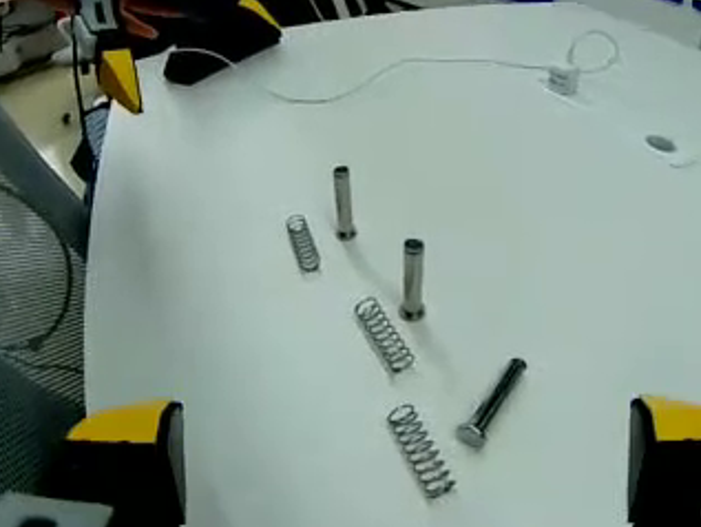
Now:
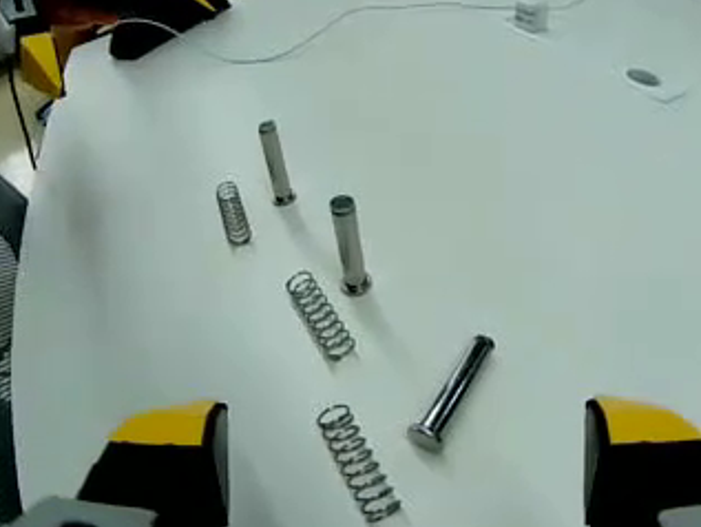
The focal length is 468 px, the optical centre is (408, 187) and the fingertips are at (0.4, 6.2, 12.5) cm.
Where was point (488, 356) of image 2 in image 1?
[522, 375]
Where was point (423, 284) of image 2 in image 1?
[469, 314]
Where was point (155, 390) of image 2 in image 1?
[234, 391]
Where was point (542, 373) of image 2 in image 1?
[570, 391]
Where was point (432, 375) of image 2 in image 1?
[476, 387]
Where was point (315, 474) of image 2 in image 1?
[378, 461]
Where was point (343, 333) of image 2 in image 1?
[404, 350]
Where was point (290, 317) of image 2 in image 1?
[356, 335]
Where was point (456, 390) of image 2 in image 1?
[494, 402]
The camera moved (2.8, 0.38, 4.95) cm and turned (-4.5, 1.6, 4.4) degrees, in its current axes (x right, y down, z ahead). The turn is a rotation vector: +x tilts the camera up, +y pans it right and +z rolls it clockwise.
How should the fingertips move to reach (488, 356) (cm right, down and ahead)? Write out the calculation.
In image 1: (522, 375)
Lens distortion: too large to triangulate
Depth by eye ≈ 20.7 cm
Right of the camera ≈ 3.8 cm
Down from the camera ≈ 7.9 cm
Offset = (right, down, depth) − fingertips = (3.8, 7.9, 20.7) − (0.4, 6.2, 12.5) = (3.4, 1.7, 8.2) cm
Would the fingertips close on that exact spot? no
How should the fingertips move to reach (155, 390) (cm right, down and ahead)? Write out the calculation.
In image 1: (234, 391)
Lens distortion: too large to triangulate
Depth by eye ≈ 19.1 cm
Right of the camera ≈ -12.5 cm
Down from the camera ≈ 10.0 cm
Offset = (right, down, depth) − fingertips = (-12.5, 10.0, 19.1) − (0.4, 6.2, 12.5) = (-12.9, 3.8, 6.6) cm
Would the fingertips close on that exact spot? no
